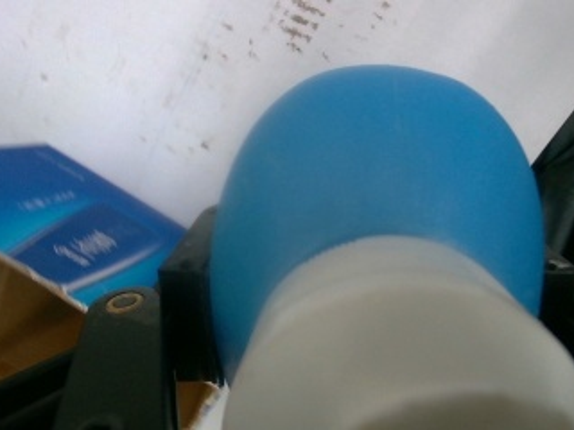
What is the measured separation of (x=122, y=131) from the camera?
0.368 m

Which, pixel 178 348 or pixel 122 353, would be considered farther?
pixel 178 348

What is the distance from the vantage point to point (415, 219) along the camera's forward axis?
0.077 m

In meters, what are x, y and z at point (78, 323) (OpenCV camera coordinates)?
(-0.176, 0.092, 0.338)

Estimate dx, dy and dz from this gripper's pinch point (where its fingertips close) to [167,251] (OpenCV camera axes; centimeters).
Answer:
(-11.6, 2.9, 22.2)

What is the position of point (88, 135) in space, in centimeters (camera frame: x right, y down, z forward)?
(-18.3, -7.4, 37.2)

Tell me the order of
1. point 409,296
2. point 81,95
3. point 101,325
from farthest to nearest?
point 81,95 → point 101,325 → point 409,296

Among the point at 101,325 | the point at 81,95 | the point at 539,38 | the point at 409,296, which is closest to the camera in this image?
the point at 409,296

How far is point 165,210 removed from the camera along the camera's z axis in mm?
382

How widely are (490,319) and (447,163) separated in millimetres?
35

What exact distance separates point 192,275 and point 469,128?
0.070 metres

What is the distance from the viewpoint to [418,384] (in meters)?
0.051

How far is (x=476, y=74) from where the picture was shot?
12.59 inches

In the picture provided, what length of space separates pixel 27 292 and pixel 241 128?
0.207 metres

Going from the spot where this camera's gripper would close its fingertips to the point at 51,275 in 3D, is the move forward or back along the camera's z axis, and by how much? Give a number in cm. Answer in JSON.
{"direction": "forward", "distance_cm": 12.1}

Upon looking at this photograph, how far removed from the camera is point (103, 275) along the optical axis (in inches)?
10.22

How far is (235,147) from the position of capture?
14.14 inches

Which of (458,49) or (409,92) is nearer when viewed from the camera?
(409,92)

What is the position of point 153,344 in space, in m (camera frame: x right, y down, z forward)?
(-0.025, 0.024, 0.075)

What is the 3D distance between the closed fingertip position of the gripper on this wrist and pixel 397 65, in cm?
26.2

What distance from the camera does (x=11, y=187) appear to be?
287 mm

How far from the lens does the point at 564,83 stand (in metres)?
0.313

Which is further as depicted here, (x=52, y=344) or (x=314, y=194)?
(x=52, y=344)

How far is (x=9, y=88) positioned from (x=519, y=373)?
1.474 ft

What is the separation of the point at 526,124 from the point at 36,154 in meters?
0.425

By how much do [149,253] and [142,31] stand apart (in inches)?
7.57

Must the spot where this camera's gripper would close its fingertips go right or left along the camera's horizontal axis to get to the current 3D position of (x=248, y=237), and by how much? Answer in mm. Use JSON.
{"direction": "left", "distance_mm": 25}
